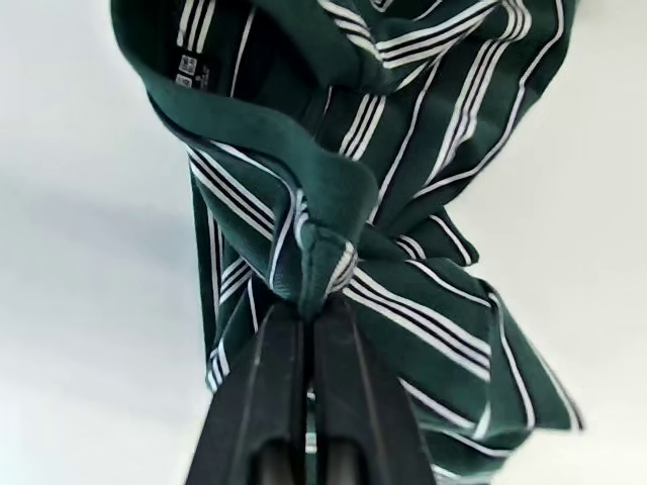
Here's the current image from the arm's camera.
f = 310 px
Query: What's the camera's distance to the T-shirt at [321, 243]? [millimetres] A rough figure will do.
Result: 77
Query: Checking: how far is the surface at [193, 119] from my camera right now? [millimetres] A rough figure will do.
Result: 100
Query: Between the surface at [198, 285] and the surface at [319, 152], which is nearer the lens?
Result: surface at [319, 152]
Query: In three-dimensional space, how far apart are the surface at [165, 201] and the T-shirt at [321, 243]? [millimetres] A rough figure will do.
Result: 112
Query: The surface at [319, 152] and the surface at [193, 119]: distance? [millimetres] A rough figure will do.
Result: 49
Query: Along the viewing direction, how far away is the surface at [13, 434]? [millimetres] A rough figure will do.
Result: 161
